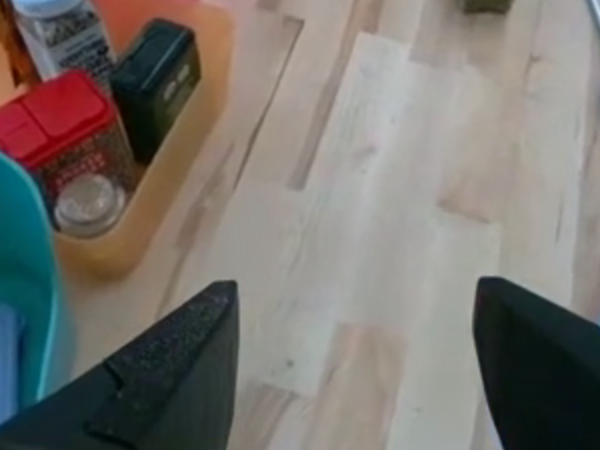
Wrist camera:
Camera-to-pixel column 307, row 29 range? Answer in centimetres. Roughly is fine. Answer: 50
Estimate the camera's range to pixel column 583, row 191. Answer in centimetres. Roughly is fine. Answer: 43
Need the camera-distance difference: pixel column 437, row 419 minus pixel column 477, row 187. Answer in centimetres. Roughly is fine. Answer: -7
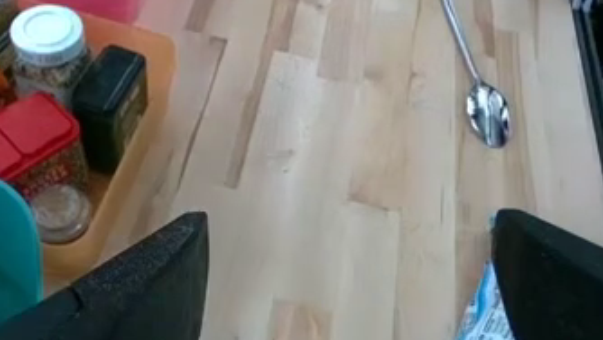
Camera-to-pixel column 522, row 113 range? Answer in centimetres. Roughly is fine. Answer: 56
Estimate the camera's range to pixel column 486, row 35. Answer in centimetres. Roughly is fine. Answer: 61
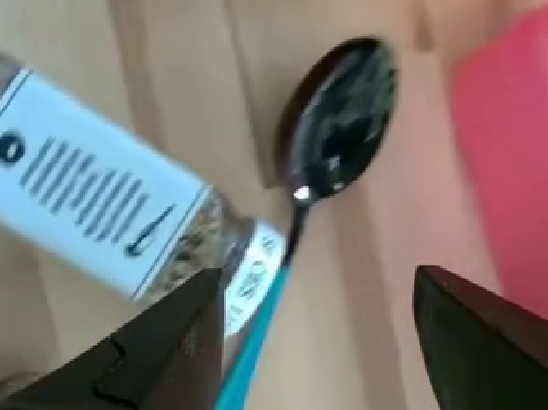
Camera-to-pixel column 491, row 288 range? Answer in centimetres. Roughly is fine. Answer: 24
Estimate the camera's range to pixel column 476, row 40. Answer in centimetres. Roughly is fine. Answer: 24
